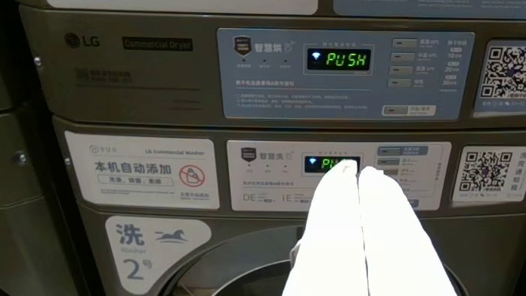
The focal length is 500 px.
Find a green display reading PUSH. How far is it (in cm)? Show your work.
Position in the image: (326, 58)
Opposite edges: (307, 59), (370, 60)
Size in the image = sqrt((370 - 307)^2 + (60 - 59)^2) = 63 px
Physical size ≈ 7.1 cm
Depth = focal length * physical size / size in the image = 500 * 7.1 / 63 = 56.3 cm
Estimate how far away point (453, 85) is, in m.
0.575
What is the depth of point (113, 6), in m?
0.519
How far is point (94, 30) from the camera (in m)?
0.534
